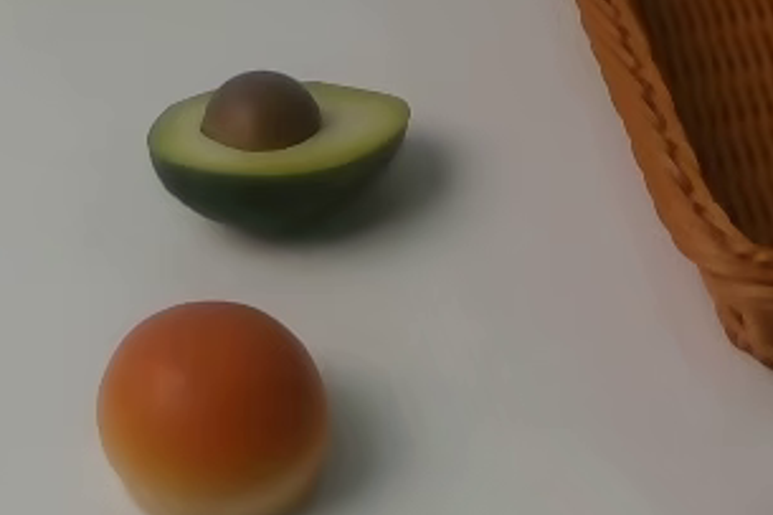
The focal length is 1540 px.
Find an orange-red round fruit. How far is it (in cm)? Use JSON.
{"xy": [211, 404], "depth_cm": 42.4}
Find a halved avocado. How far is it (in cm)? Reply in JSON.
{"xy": [280, 191], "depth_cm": 49.7}
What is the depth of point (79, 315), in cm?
51.3
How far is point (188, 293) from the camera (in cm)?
51.8
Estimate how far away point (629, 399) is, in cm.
47.9
